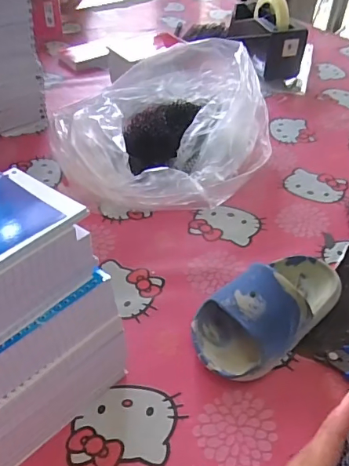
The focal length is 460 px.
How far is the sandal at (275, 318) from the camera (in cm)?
43.2
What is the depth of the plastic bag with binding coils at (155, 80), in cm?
62.0
